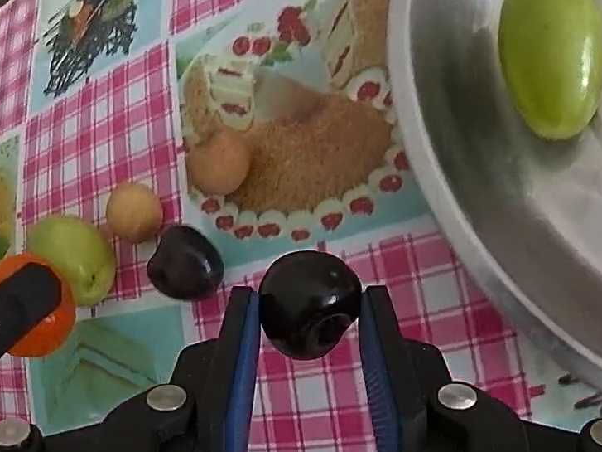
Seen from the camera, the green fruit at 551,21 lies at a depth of 13.3 centimeters.
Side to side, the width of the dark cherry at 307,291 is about 2.4 centimeters.
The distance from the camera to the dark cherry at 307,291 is 11.6 centimeters.
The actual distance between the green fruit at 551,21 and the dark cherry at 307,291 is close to 10.4 centimeters.
